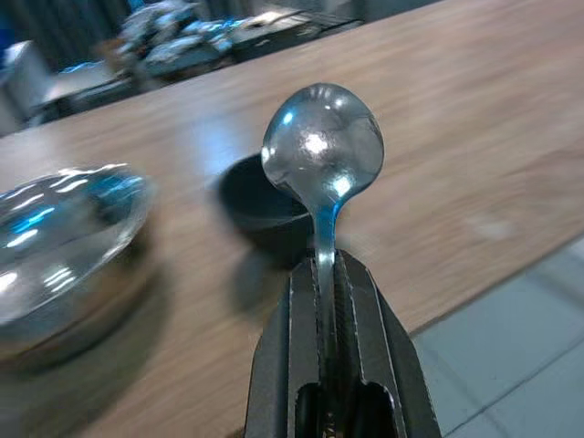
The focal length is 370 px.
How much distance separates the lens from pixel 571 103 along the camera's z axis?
1.300 feet

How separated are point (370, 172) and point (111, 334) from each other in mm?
215

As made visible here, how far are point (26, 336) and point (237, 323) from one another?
116mm

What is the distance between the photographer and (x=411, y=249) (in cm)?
27.3

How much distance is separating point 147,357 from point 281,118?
0.180m

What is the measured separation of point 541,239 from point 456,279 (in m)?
0.071

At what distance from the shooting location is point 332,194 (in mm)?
125

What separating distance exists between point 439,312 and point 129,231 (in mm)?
197

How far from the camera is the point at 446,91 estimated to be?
0.479 metres

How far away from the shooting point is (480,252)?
26.0cm

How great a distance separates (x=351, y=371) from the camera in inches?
2.65

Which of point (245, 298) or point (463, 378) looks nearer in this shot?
point (245, 298)

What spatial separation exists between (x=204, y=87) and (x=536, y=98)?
565 mm

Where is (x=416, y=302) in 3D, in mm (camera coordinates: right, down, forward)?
(77, 54, 236)

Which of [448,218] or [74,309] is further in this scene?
[448,218]

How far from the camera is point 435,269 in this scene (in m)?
0.254

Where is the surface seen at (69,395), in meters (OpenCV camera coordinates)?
(-0.135, 0.107, 0.223)

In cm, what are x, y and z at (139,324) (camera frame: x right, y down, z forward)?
(-10.8, 7.4, 25.7)

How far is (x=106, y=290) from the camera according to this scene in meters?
0.222

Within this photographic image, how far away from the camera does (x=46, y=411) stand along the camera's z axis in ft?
0.713

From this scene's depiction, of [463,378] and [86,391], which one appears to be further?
[463,378]

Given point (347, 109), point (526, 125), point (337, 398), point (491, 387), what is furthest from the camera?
point (491, 387)

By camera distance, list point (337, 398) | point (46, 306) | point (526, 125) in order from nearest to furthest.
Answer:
1. point (337, 398)
2. point (46, 306)
3. point (526, 125)
